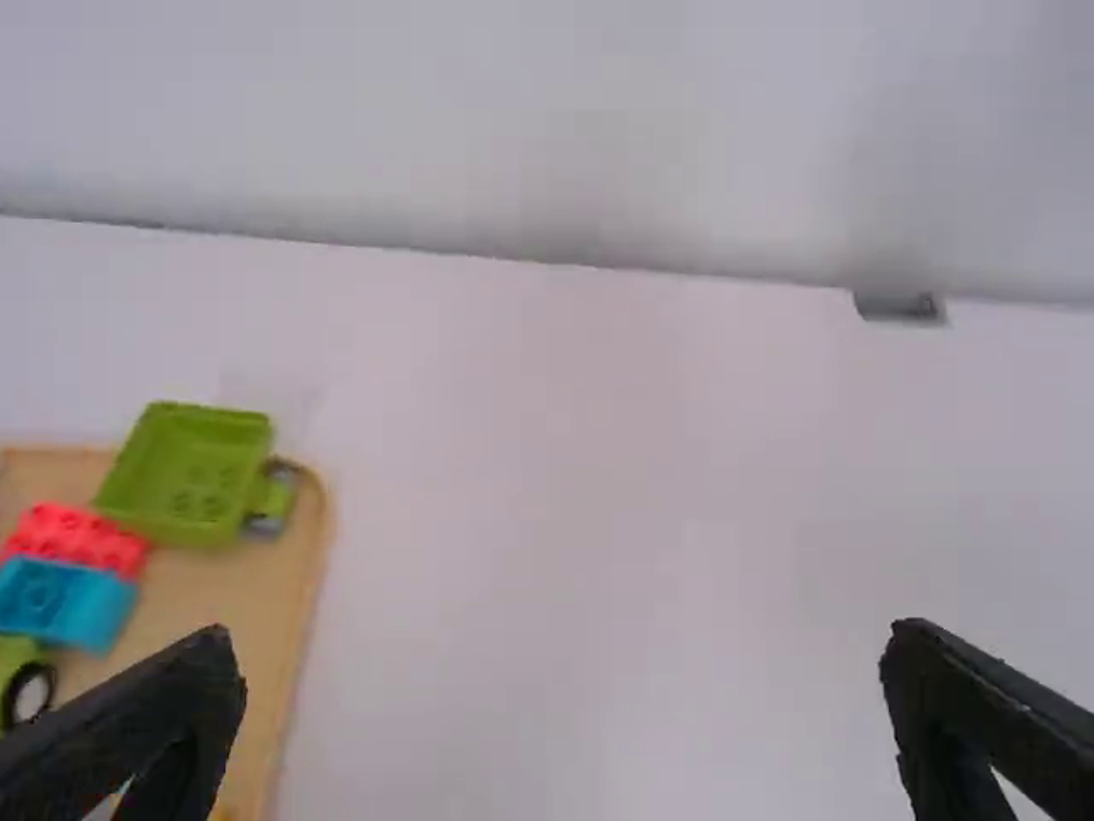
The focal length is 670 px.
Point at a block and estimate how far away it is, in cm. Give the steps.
Location: (52, 531)
Edges: (16, 530), (148, 551)
Apparent size = sqrt((148 - 16)^2 + (551 - 530)^2) = 134 px
Actual size: about 6.1 cm
Distance = focal length * actual size / apparent size = 670 * 6.1 / 134 = 30.5 cm
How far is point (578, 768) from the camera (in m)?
0.295
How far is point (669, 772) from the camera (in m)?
0.297
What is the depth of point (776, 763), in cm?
30.2
